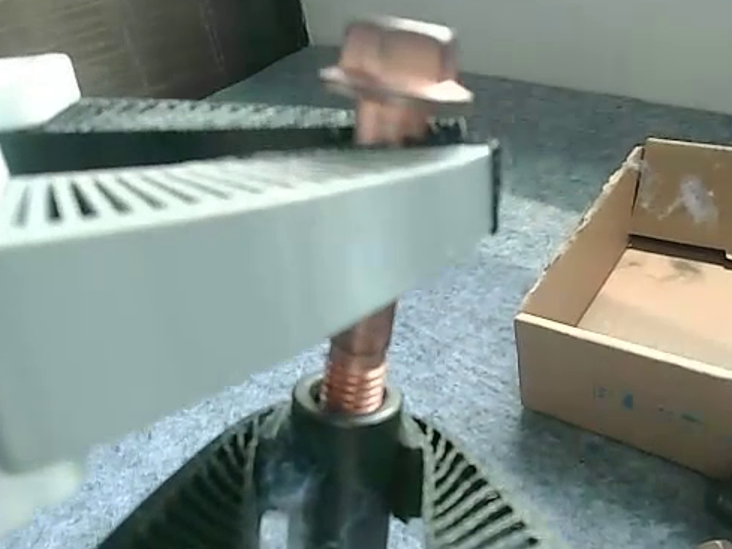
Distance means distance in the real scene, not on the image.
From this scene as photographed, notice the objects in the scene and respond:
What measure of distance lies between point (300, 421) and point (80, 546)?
0.222 metres

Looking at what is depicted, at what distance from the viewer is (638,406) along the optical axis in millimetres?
246

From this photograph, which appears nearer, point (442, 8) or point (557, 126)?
point (557, 126)

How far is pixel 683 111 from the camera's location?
47.9cm

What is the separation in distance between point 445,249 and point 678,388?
0.602 ft

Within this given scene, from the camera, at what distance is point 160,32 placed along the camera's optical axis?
664 millimetres

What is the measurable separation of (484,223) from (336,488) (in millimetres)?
50

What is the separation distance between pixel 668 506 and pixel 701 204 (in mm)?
158

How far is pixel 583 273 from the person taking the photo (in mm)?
314

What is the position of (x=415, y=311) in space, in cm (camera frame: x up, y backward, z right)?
(-2.0, -35.9, 2.6)

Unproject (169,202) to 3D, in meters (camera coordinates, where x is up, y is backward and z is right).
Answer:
(0.007, -0.064, -0.018)

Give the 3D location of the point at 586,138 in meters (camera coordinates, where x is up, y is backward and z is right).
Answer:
(0.096, -0.477, 0.156)

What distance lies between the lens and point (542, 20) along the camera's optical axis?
54.0 cm

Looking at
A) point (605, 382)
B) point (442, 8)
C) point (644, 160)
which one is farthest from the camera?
point (442, 8)

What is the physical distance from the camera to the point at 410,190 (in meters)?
0.075

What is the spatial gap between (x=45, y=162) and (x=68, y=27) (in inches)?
23.26

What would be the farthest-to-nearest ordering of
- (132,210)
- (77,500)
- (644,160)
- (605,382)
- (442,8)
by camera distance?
(442,8) → (644,160) → (77,500) → (605,382) → (132,210)

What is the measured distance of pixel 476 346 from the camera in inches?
12.90

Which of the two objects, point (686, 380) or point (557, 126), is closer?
point (686, 380)

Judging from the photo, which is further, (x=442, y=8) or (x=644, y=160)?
(x=442, y=8)

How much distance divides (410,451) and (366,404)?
1.2cm

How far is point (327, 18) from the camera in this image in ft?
2.408

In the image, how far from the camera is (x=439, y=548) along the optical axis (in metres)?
0.088
